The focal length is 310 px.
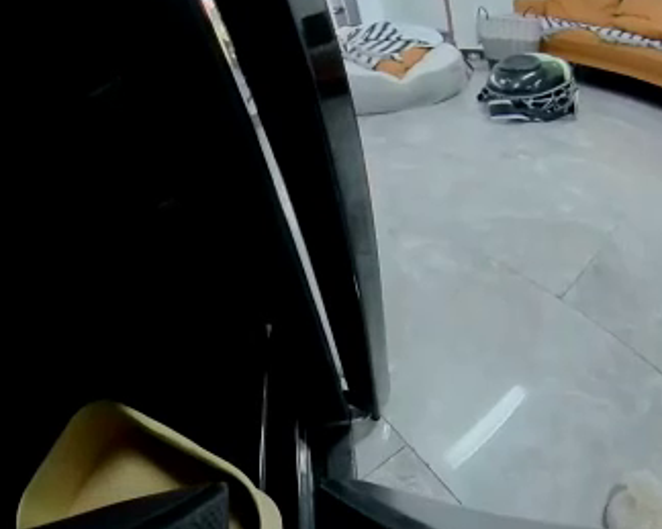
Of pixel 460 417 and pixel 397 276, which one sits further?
pixel 397 276

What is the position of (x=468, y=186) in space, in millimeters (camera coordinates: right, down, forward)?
(392, -228, 876)

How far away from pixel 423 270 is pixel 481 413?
1.045 ft

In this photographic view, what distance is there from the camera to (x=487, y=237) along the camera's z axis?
69.1 cm

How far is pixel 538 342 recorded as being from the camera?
18.44 inches

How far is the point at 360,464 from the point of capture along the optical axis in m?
0.370

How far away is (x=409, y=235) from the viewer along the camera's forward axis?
74.8 cm

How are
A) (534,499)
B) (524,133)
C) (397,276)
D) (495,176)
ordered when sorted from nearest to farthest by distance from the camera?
(534,499) → (397,276) → (495,176) → (524,133)

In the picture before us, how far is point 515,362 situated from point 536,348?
4.9cm

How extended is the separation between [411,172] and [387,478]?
34.98 inches

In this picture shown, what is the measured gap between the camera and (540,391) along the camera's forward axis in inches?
15.89

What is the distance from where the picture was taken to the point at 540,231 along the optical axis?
26.67 inches

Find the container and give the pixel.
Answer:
[109,472]

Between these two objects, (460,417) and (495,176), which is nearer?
(460,417)

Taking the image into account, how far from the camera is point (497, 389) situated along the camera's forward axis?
1.385 ft

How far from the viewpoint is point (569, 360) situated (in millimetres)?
431

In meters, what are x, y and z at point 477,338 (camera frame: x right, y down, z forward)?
(0.250, 0.116, 0.498)

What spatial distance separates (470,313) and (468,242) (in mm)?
213
